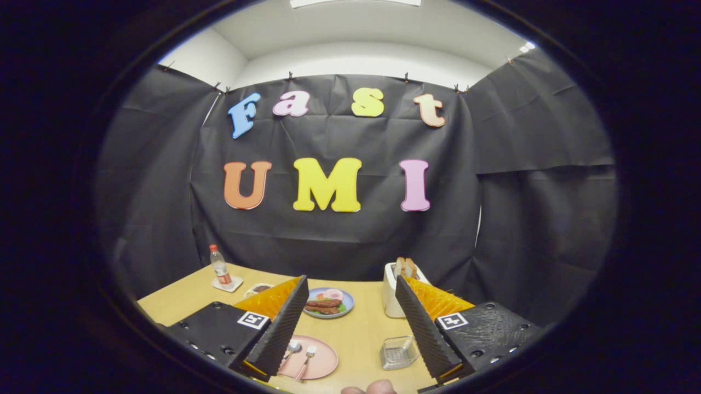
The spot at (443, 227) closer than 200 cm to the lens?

Yes.

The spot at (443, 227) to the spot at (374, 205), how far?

40.7 cm.

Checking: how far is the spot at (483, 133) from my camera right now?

74.9 cm.

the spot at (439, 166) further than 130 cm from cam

No.

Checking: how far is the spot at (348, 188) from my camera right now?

87.4 cm.

